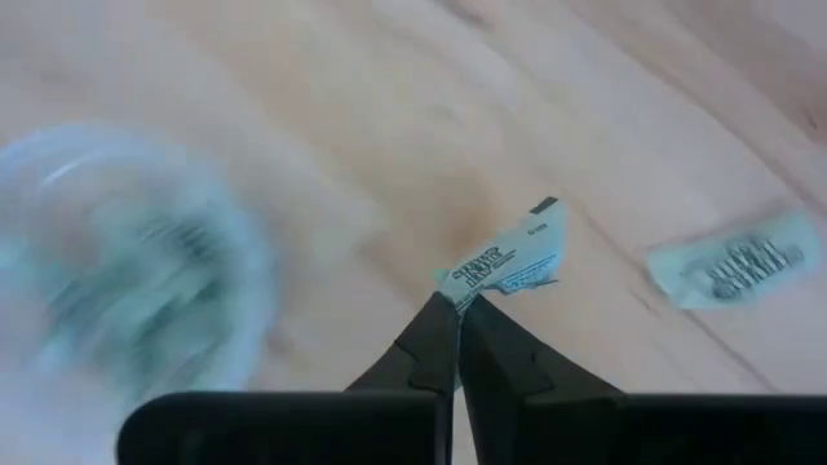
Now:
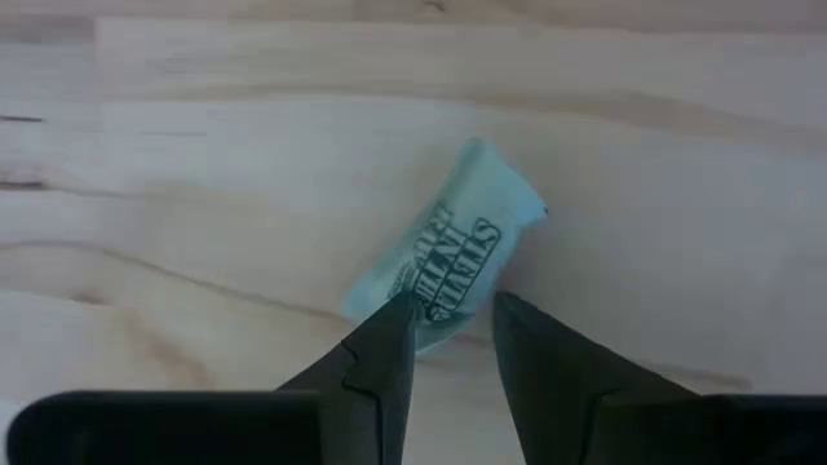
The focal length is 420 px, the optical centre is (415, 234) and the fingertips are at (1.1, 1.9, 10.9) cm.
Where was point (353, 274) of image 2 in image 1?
[665, 239]
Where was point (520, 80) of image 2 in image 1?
out of view
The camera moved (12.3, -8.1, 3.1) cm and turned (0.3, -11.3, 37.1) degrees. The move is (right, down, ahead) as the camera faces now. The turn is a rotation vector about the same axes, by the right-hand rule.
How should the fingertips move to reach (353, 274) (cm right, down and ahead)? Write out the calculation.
In image 1: (665, 239)
Lens distortion: small
Corrected for the turn = (665, 239) rotated by (-0.3, 11.3, -37.1) degrees = (730, 40)
Disparity in x = 730 - 353 = 377 px
Pixels from centre = 730 - 415 = 315 px
Depth = (focal length * move right - pixels from centre * move ahead) / disparity = (420 * 12.3 - 315 * 3.1) / 377 = (5166 - 976.5) / 377 = 4189.5 / 377 = 11.1 cm
Right of the camera = (x - centre x) * depth / focal length = (353 - 415) * 11.1 / 420 = -1.6 cm
Down from the camera = (y - centre y) * depth / focal length = (274 - 234) * 11.1 / 420 = 1.1 cm
From the fingertips = (right, down, depth) - fingertips = (-1.6, 1.1, 11.1) - (1.1, 1.9, 10.9) = (-2.7, -0.8, 0.2) cm
If I closed now, would that point be between the fingertips? maybe
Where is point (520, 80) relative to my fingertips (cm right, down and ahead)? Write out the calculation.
In image 1: out of view, so can't triangulate
Depth by eye ≈ 9.7 cm
Right of the camera = (x - centre x) * depth / focal length = (520 - 415) * 9.7 / 420 = 2.4 cm
Down from the camera = (y - centre y) * depth / focal length = (80 - 234) * 9.7 / 420 = -3.6 cm
From the fingertips = (right, down, depth) - fingertips = (2.4, -3.6, 9.7) - (1.1, 1.9, 10.9) = (1.3, -5.5, -1.2) cm
If I closed now, would that point be between the fingertips? no
